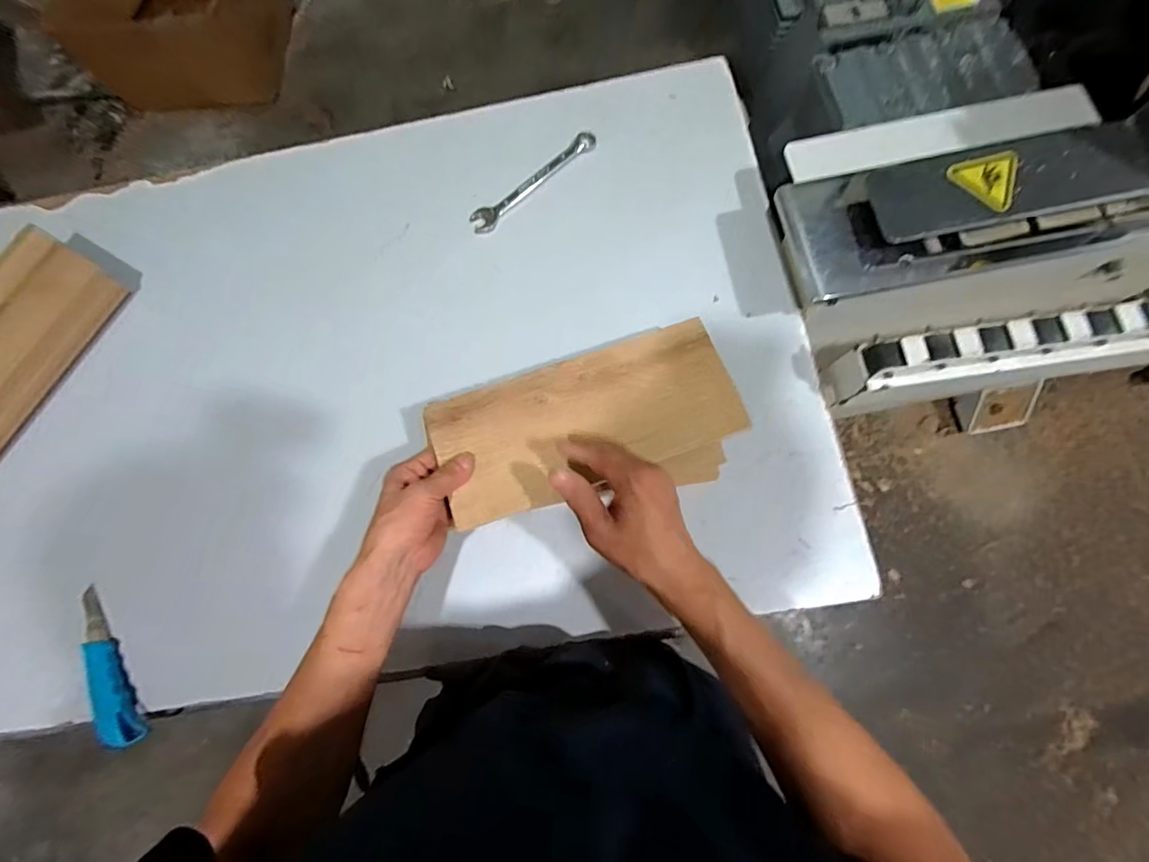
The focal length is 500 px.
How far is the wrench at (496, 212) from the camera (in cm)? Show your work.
Opposite edges: (473, 229), (595, 136)
Real size across the line of sight ≈ 19.7 cm
Size in pixels = √((595 - 473)² + (229 - 136)²) = 153 px
Depth = focal length × real size / size in pixels = 500 × 19.7 / 153 = 64.4 cm
